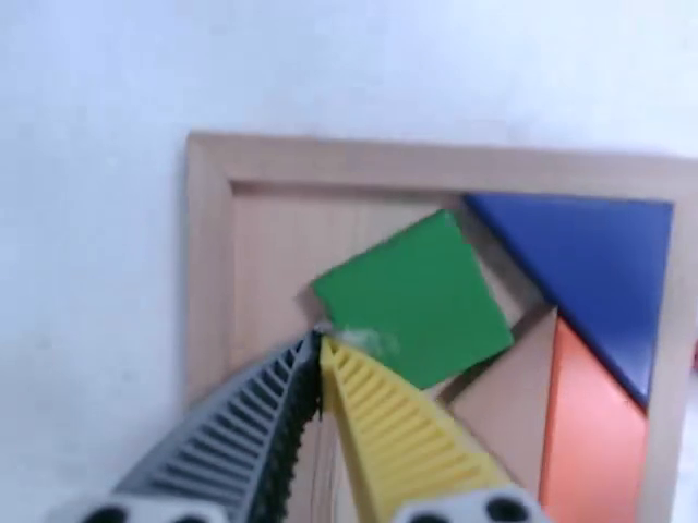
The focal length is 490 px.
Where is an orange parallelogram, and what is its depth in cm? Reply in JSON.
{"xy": [594, 426], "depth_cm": 11.6}
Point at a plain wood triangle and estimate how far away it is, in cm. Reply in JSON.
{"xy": [507, 381], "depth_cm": 11.5}
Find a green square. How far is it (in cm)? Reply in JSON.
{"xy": [414, 298], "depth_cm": 11.4}
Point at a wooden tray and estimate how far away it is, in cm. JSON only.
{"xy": [208, 263], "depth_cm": 11.3}
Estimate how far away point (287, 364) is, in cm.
11.4
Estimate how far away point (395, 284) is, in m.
0.114
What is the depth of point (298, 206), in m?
0.115
